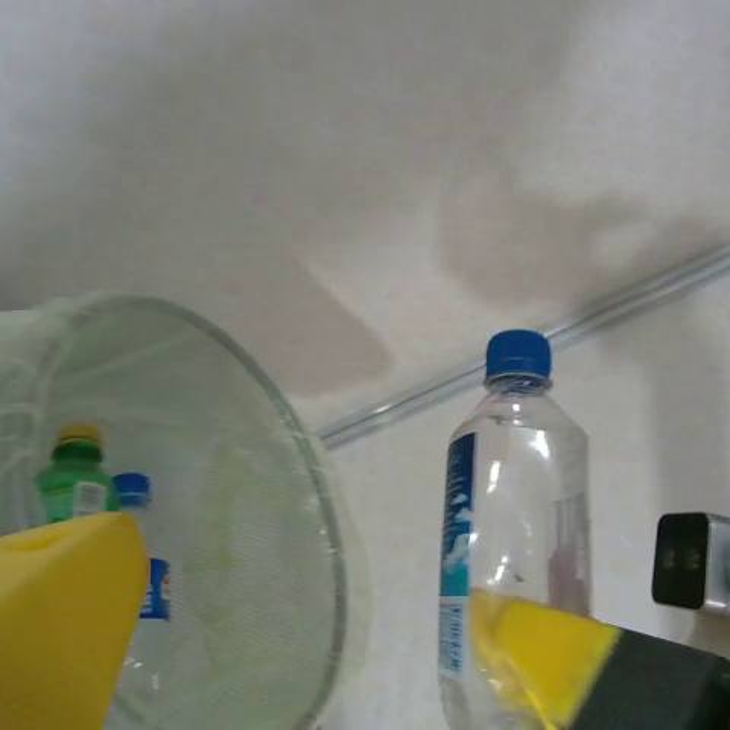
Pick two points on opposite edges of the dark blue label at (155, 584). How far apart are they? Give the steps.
Physical size ~ 3.9 cm
Edge pixels: (155, 558), (155, 618)
Apparent size = 618 - 558 = 60 px
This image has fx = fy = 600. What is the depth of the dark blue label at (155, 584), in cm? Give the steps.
Distance = focal length * physical size / apparent size = 600 * 3.9 / 60 = 39.0 cm
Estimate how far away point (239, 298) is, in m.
0.68
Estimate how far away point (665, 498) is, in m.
0.79
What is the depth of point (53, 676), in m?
0.07
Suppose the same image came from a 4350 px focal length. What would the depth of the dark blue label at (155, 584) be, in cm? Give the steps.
Distance = focal length * physical size / apparent size = 4350 * 3.9 / 60 = 282.8 cm
